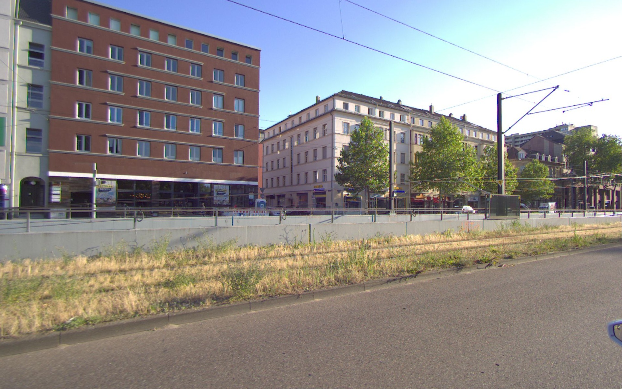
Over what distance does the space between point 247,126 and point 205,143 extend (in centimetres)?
563

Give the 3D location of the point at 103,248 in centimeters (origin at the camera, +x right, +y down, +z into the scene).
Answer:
(-479, 113, 728)

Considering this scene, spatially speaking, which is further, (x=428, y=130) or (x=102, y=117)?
(x=428, y=130)

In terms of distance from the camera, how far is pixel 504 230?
15039 mm

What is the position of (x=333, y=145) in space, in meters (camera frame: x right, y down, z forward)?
(2.93, -7.26, 47.15)

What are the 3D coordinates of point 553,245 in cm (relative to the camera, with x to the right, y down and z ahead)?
(738, 143, 980)

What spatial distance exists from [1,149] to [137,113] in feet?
37.3

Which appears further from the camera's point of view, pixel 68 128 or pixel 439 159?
pixel 439 159

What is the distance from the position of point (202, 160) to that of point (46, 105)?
48.4 ft

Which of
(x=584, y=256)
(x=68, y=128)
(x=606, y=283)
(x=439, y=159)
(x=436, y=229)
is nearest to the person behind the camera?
(x=606, y=283)

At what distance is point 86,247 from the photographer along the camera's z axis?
7242 mm

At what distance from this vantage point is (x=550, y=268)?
7105mm

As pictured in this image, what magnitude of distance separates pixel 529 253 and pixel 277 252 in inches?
264

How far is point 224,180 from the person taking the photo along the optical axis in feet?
126

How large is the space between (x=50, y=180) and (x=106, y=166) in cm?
458

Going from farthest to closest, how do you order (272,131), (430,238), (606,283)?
1. (272,131)
2. (430,238)
3. (606,283)

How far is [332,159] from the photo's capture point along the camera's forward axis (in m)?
47.1

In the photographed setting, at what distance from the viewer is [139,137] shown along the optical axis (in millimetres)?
33617

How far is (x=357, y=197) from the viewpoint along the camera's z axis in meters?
49.8

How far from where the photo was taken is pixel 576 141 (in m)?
79.5

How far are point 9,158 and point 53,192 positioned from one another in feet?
13.8

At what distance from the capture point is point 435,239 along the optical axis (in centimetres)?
1170

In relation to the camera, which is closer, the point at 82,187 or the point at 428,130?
the point at 82,187
